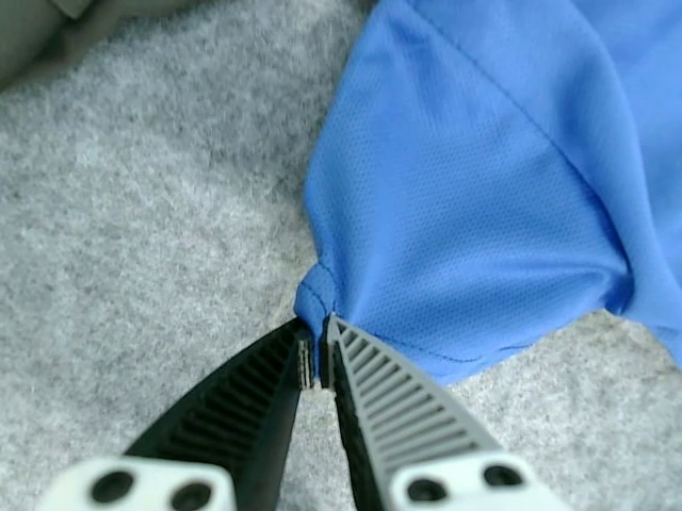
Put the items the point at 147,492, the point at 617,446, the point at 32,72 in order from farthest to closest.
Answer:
the point at 617,446 > the point at 32,72 > the point at 147,492

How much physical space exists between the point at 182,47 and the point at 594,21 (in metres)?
0.121

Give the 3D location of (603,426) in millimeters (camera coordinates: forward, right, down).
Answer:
(184, 103, 66)

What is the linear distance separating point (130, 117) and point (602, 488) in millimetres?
220

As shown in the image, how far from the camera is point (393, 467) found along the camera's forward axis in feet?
0.256

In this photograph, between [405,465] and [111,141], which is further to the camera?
[111,141]

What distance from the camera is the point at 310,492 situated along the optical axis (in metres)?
0.187

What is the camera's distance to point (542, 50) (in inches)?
5.67

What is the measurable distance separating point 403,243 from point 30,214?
0.384 ft

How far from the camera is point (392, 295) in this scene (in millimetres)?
145

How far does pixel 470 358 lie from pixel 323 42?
104 mm

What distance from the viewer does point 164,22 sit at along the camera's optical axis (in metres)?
0.139

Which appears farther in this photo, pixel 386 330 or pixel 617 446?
pixel 617 446

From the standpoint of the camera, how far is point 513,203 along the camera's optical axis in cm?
14.8

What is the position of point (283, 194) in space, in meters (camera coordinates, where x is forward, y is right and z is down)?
(0.152, -0.015, -0.018)

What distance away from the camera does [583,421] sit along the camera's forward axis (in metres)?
0.183

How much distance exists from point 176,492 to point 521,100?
138 mm

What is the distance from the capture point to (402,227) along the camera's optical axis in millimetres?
146

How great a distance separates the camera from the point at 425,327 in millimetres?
144

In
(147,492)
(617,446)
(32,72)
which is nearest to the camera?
(147,492)

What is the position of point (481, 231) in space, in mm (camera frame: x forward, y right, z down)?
(147, 45, -6)
